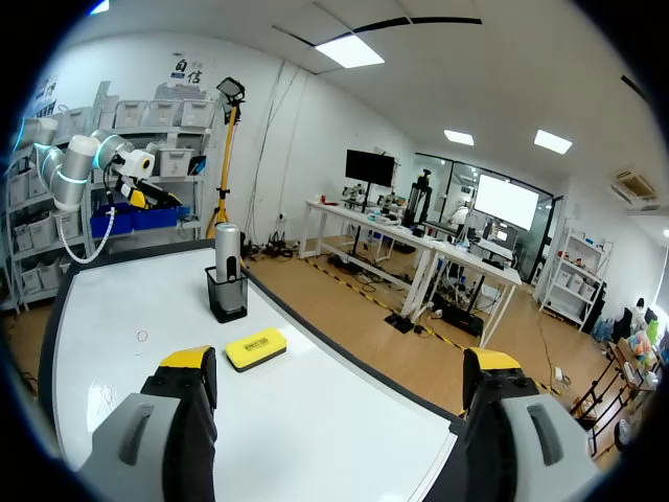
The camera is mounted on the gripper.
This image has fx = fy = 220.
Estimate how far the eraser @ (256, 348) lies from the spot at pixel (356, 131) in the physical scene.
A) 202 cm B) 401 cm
B) 401 cm

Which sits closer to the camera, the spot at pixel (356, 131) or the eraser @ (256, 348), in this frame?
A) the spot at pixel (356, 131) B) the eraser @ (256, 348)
B) the eraser @ (256, 348)

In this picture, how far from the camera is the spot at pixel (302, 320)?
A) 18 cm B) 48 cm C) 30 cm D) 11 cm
B) 48 cm

